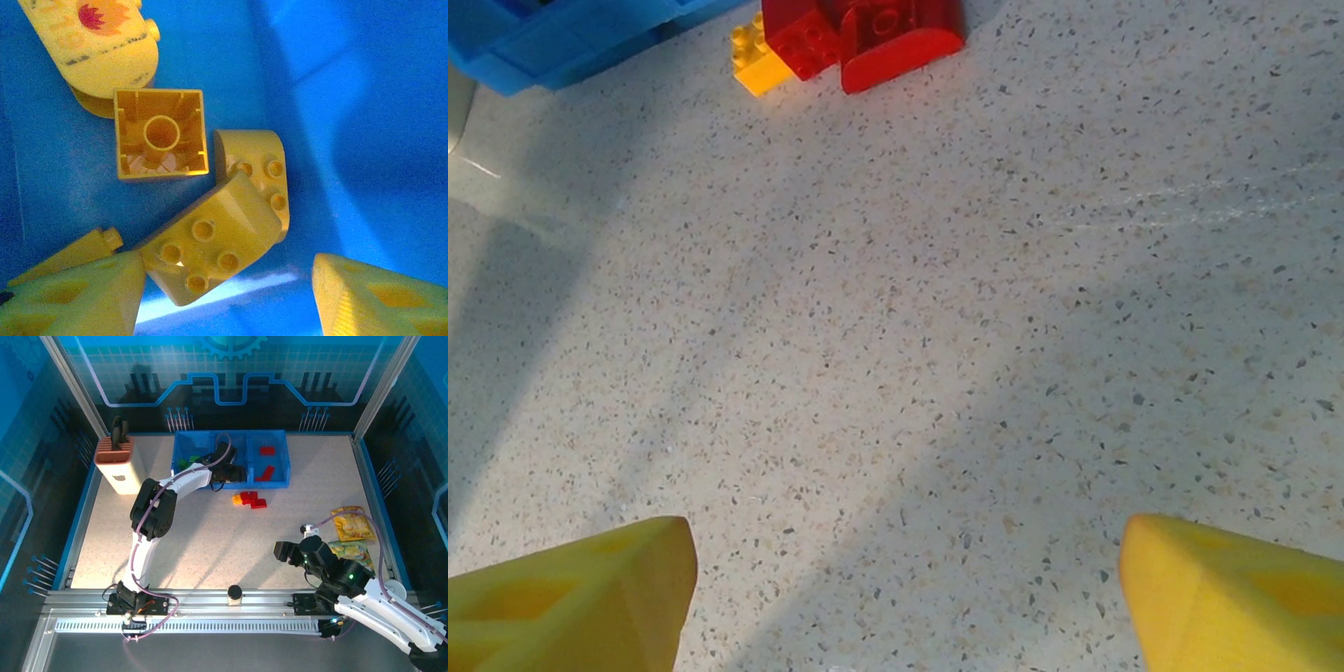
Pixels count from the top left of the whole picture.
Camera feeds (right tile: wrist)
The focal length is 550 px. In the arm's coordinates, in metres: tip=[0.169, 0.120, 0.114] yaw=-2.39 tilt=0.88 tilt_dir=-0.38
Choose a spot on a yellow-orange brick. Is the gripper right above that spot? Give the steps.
Yellow-orange brick: at (756, 59)
Going straight down, the gripper lands at: (1051, 530)
Gap right in the image: about -0.128 m
Gap up in the image: about 0.240 m
Image right, in the arm's axes = (cos(yaw), sin(yaw)) = (cos(-2.39), sin(-2.39)) = (-0.731, -0.683)
Image up, in the arm's axes = (-sin(yaw), cos(yaw)) = (0.683, -0.731)
Move = gap right * image right + gap up * image up = -0.128 * (-0.731, -0.683) + 0.240 * (0.683, -0.731) = (0.257, -0.088) m
New position = tip + move = (0.169, 0.120) + (0.257, -0.088) = (0.426, 0.032) m
Distance to move = sqrt(0.257^2 + (-0.088)^2) = 0.272 m
Lined up (within 0.02 m)? 0.272 >= 0.02, so no
